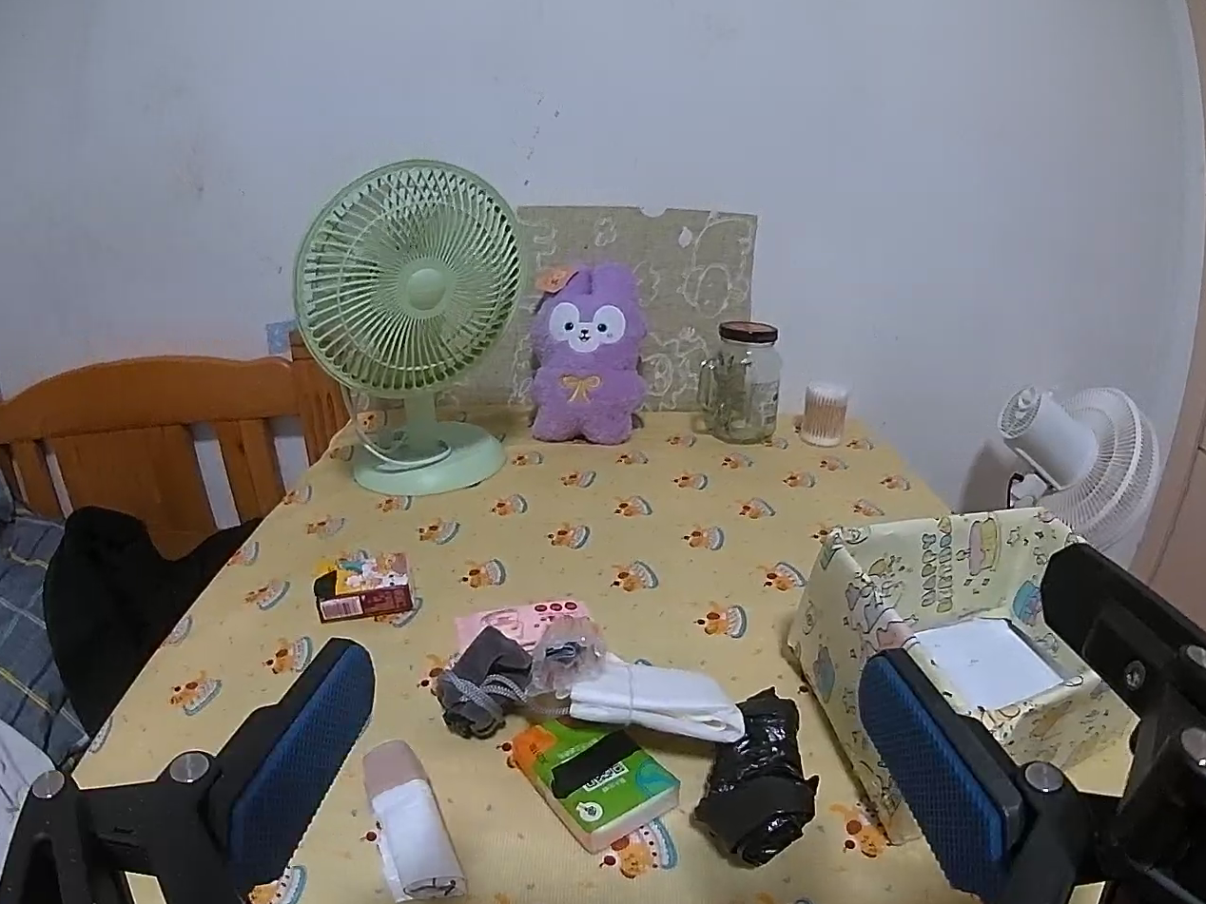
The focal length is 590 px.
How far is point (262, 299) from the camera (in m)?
0.71
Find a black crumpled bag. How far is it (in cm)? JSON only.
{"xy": [755, 781], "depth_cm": 23.9}
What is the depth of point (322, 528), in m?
0.51
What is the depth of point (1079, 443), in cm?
67.5
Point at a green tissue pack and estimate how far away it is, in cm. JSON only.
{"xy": [608, 781], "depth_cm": 25.3}
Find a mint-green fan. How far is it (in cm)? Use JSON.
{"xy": [408, 316], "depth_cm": 46.6}
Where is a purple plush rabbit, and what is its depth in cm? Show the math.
Location: (588, 358)
Edge pixels: (535, 354), (640, 354)
Size in the image = 640 - 535 = 105 px
Real size ≈ 12.9 cm
Depth = focal length * real size / size in the image = 590 * 12.9 / 105 = 72.5 cm
